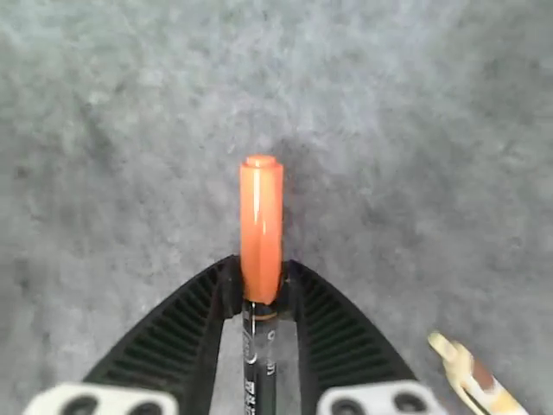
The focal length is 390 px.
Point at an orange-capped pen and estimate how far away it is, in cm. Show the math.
Pixel: (260, 220)
Endpoints: (260, 155), (260, 303)
Size in the image = 303 - 155 = 148 px
Actual size ~ 4.3 cm
Distance from the camera = focal length * actual size / size in the image = 390 * 4.3 / 148 = 11.3 cm
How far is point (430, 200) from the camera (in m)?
0.130
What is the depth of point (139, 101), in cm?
11.6
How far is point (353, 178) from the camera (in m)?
0.127
